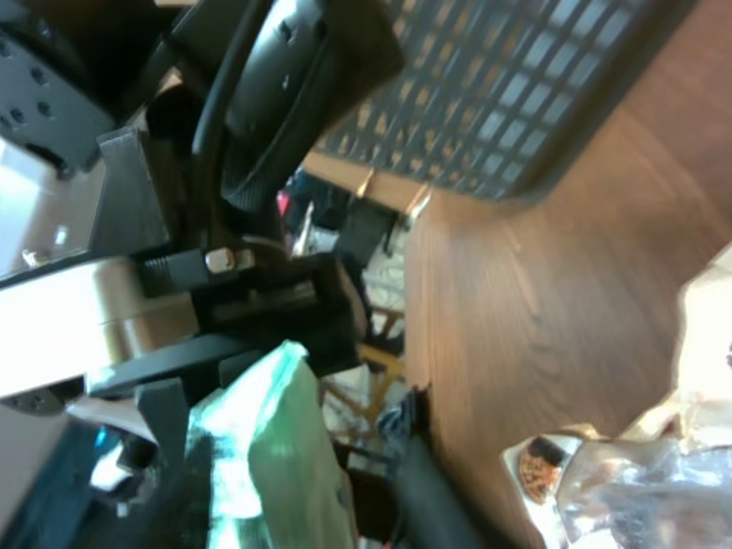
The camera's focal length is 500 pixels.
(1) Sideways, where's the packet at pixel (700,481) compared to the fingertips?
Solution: Right by 0.175 m.
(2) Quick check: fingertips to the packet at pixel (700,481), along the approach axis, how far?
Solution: Approx. 0.098 m.
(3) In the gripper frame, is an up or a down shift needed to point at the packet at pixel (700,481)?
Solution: Down.
